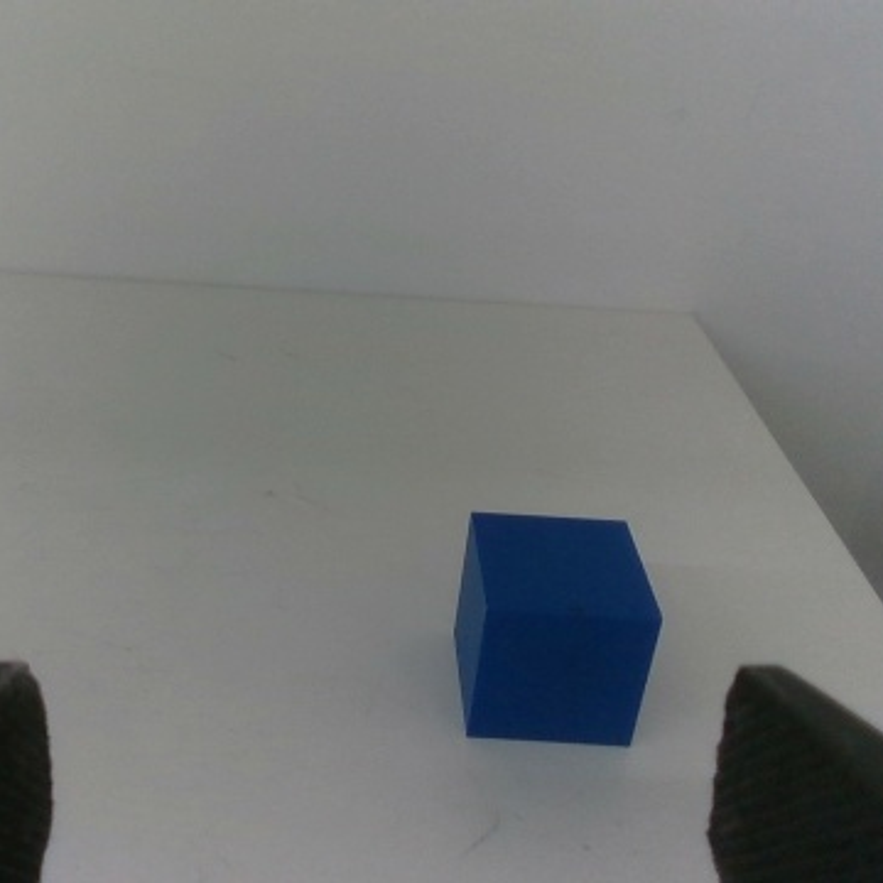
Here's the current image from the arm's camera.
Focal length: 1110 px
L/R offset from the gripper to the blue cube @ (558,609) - Right by 5.7cm.
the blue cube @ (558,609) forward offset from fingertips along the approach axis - 18.0cm.
